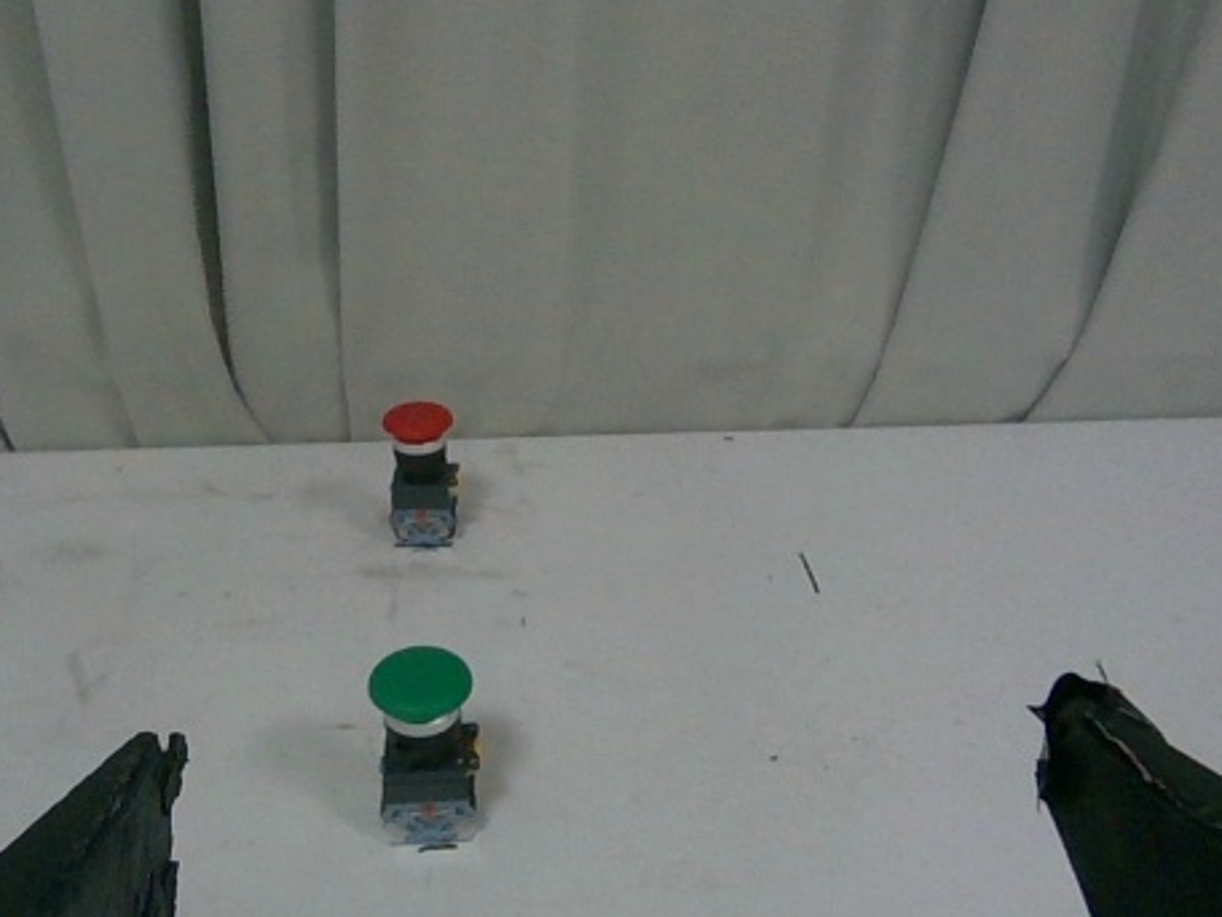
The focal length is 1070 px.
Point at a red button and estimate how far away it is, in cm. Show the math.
Position in the image: (422, 419)
Opposite edges: (384, 423), (451, 423)
Size in the image = 451 - 384 = 67 px
Actual size ~ 3.7 cm
Depth = focal length * actual size / size in the image = 1070 * 3.7 / 67 = 59.1 cm
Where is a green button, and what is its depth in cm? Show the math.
Position in the image: (416, 685)
Opposite edges: (371, 686), (470, 686)
Size in the image = 470 - 371 = 99 px
Actual size ~ 3.6 cm
Depth = focal length * actual size / size in the image = 1070 * 3.6 / 99 = 38.9 cm
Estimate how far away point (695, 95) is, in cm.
57.1
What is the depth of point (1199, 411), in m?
0.71
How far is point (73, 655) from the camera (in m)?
0.53
